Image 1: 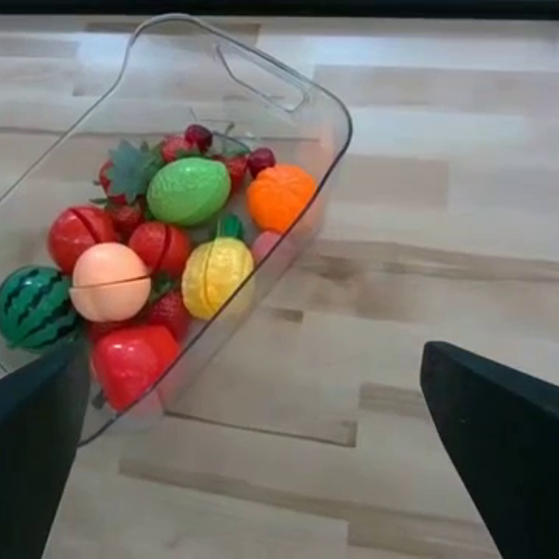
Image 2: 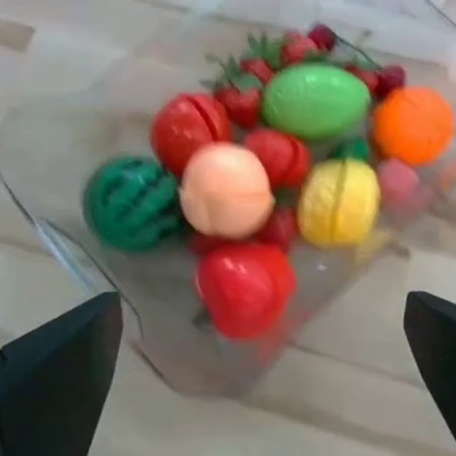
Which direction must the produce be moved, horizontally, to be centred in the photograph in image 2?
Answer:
right
